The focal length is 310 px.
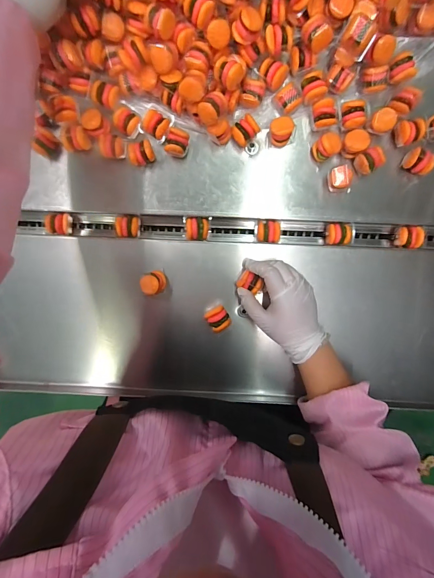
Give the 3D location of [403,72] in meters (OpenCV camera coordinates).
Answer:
(0.233, -0.271, 0.388)

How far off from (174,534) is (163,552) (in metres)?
0.01

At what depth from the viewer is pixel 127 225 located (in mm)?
442

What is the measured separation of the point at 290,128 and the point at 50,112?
0.32m

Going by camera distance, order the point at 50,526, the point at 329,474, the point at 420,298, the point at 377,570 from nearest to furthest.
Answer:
the point at 50,526
the point at 377,570
the point at 329,474
the point at 420,298

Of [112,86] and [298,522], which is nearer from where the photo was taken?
[298,522]

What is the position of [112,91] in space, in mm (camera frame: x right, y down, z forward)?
(-134, -255, 400)

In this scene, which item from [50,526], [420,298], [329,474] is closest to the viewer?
[50,526]

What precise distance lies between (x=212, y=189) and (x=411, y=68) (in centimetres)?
28.8

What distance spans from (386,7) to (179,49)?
24.1 centimetres

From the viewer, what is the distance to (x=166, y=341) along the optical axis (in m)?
0.49

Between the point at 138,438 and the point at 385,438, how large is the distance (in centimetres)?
30.0

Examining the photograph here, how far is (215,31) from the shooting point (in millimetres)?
363

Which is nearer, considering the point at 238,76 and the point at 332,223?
the point at 238,76

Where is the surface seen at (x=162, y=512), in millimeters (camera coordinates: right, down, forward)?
(-31, 126, 175)

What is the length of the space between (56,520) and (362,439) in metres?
0.34

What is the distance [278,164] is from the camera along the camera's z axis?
444 millimetres

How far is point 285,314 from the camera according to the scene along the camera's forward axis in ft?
1.31

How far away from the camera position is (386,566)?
20.9 cm

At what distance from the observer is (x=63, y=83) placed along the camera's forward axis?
40.6 centimetres

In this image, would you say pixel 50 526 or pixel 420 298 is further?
pixel 420 298

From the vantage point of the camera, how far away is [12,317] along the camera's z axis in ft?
1.52

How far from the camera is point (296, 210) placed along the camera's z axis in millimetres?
449
